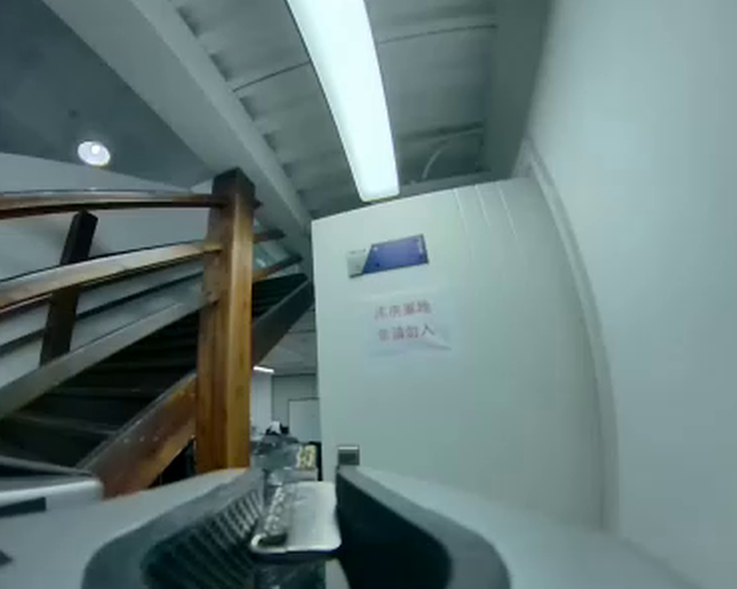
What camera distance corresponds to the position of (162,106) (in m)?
0.849

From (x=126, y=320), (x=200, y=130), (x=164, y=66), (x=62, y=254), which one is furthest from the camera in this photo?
(x=126, y=320)

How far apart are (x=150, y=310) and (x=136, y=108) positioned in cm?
155.9

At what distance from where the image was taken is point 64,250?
1.375m

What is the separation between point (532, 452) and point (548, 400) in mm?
154

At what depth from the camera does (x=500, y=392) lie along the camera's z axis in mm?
858

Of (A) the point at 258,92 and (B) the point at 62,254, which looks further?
(B) the point at 62,254

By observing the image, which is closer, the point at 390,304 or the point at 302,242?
the point at 390,304

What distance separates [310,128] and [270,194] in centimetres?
38.6

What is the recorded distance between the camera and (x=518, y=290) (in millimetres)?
940

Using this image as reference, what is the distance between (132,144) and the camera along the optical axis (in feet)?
5.060

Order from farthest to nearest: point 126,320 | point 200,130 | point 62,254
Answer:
point 126,320 → point 62,254 → point 200,130

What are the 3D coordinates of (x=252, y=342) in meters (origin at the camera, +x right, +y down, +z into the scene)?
(-0.566, 0.236, 1.396)

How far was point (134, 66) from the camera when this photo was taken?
26.54 inches

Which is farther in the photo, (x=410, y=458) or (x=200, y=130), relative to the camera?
(x=200, y=130)

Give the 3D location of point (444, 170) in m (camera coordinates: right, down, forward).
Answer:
(0.458, -0.721, 1.745)

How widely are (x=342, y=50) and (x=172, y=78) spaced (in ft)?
1.875

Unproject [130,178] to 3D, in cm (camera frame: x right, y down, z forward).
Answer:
(-180.7, -96.7, 184.2)

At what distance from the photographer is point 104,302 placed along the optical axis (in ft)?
5.388

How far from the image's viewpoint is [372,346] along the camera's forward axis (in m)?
0.978

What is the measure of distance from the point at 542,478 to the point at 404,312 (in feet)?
2.129

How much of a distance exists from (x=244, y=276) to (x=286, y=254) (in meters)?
0.930

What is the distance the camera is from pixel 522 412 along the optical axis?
827 millimetres
